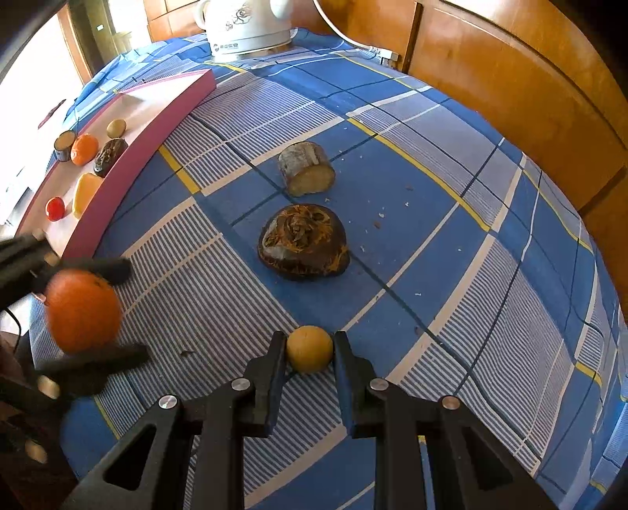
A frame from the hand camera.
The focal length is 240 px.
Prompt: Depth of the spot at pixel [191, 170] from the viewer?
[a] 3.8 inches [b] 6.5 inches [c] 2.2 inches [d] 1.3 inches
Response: b

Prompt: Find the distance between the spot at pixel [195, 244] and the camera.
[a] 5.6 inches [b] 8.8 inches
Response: a

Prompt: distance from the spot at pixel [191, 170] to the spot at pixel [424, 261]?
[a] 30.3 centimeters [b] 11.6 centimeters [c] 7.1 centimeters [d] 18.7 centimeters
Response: d

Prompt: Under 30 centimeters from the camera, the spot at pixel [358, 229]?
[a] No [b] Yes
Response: b

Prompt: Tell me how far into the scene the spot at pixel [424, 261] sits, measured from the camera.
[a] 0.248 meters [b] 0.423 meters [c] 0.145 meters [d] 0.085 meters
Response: c

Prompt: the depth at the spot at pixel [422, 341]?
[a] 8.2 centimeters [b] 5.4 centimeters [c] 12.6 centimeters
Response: c

